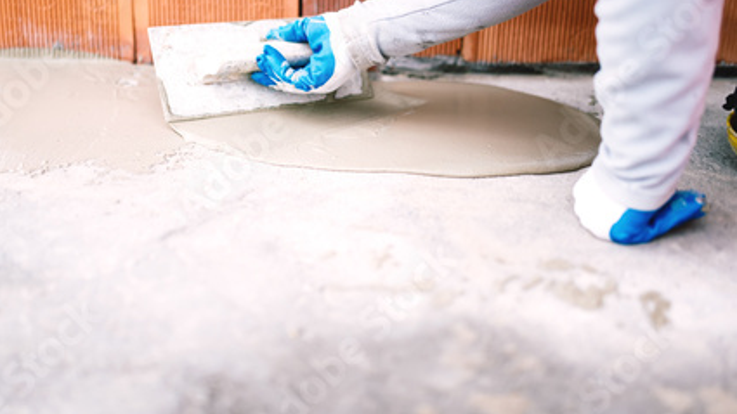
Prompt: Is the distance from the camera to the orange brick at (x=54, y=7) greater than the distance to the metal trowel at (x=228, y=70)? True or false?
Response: true

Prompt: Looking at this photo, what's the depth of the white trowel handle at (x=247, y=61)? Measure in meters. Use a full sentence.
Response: The depth of the white trowel handle at (x=247, y=61) is 1.240 meters.

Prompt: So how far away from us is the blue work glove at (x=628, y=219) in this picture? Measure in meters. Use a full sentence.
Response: From the viewpoint of this photo, the blue work glove at (x=628, y=219) is 0.971 meters away.

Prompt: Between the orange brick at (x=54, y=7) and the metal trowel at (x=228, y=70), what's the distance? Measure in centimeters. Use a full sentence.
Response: The segment joining the orange brick at (x=54, y=7) and the metal trowel at (x=228, y=70) has a length of 33.9 centimeters.

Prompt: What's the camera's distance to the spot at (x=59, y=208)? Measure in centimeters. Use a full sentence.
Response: The camera is separated from the spot at (x=59, y=208) by 102.0 centimeters.

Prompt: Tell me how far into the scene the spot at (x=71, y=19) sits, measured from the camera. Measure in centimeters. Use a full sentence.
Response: From the lens, the spot at (x=71, y=19) is about 143.3 centimeters away.

